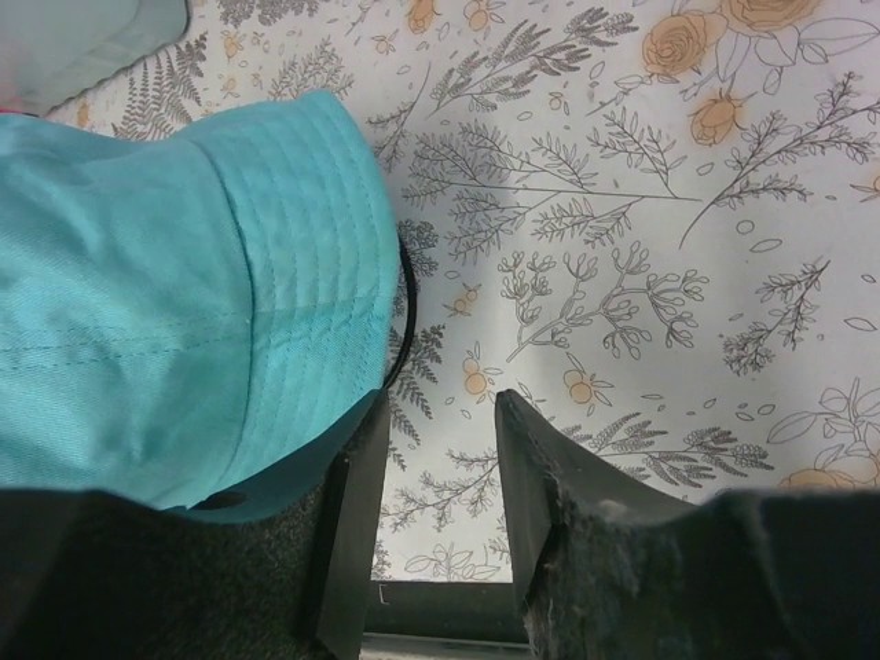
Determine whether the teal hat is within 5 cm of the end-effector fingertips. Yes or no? no
